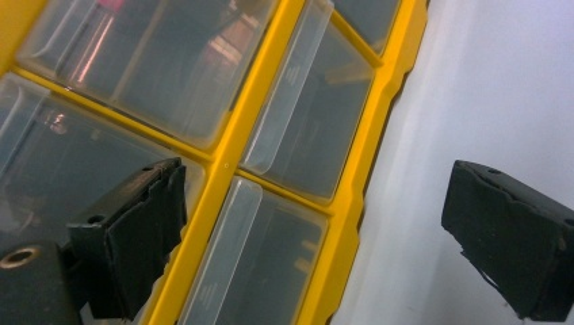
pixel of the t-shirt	Not in frame.
yellow divider visible	Yes.
